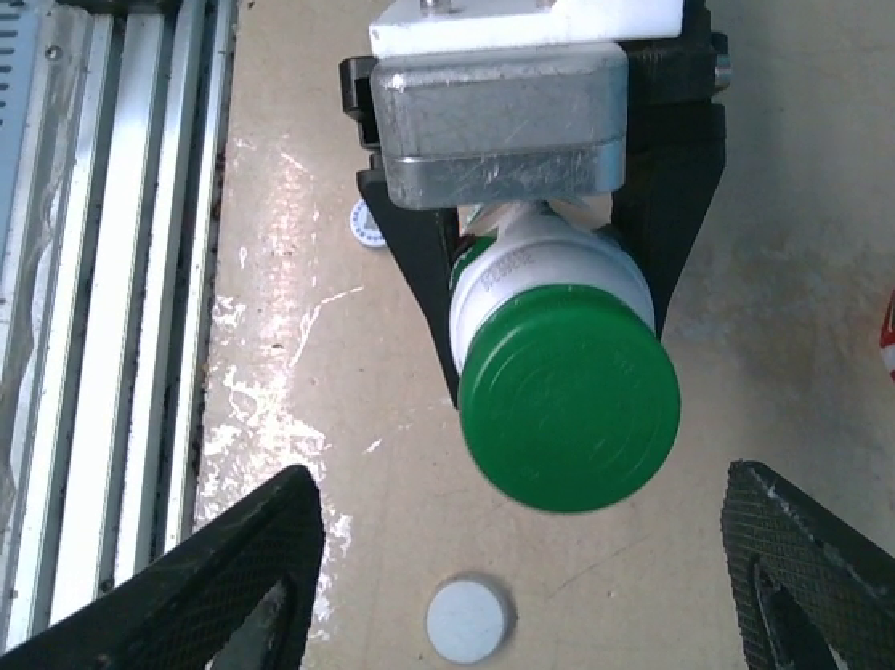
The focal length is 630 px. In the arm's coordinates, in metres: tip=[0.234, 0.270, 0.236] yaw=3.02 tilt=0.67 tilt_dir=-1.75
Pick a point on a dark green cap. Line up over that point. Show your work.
Dark green cap: pixel (570, 399)
Going straight down, the gripper lands at: (520, 483)
Error right in the picture ≈ 0.009 m
Error up in the picture ≈ 0.014 m
Picture right, in the arm's axes = (cos(yaw), sin(yaw)) = (cos(3.02), sin(3.02)) = (-0.993, 0.121)
Picture up, in the arm's axes = (-sin(yaw), cos(yaw)) = (-0.121, -0.993)
Move = error right × picture right + error up × picture up = 0.009 × (-0.993, 0.121) + 0.014 × (-0.121, -0.993) = (-0.011, -0.013) m
New position = tip + move = (0.234, 0.270) + (-0.011, -0.013) = (0.223, 0.257) m
Length of the move = √((-0.011)² + (-0.013)²) = 0.017 m
Lined up already (within 0.02 m)? 0.017 < 0.02, so yes
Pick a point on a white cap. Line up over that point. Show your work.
White cap: pixel (469, 616)
Going straight down, the gripper lands at: (520, 483)
Error right in the picture ≈ -0.018 m
Error up in the picture ≈ -0.087 m
Picture right, in the arm's axes = (cos(yaw), sin(yaw)) = (cos(3.02), sin(3.02)) = (-0.993, 0.121)
Picture up, in the arm's axes = (-sin(yaw), cos(yaw)) = (-0.121, -0.993)
Move = error right × picture right + error up × picture up = -0.018 × (-0.993, 0.121) + (-0.087) × (-0.121, -0.993) = (0.028, 0.084) m
New position = tip + move = (0.234, 0.270) + (0.028, 0.084) = (0.262, 0.354) m
Length of the move = √(0.028² + 0.084²) = 0.089 m
Lined up already (within 0.02 m)? 0.089 ≥ 0.02, so no
